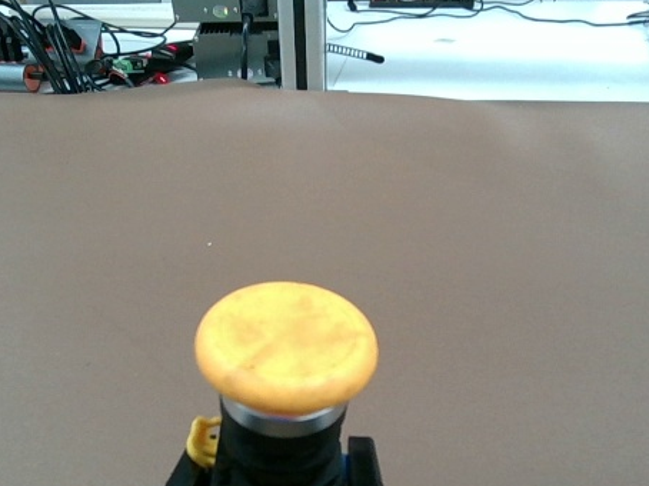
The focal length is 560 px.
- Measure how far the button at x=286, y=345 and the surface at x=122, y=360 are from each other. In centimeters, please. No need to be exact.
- about 16 centimeters
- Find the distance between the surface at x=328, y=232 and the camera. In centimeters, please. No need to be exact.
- about 34 centimeters
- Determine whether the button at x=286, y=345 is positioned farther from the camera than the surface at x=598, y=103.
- no
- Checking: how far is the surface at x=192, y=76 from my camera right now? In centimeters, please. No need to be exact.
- about 66 centimeters
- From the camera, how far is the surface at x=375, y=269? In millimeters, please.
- about 303 millimeters
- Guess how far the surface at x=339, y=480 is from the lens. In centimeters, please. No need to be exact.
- about 12 centimeters
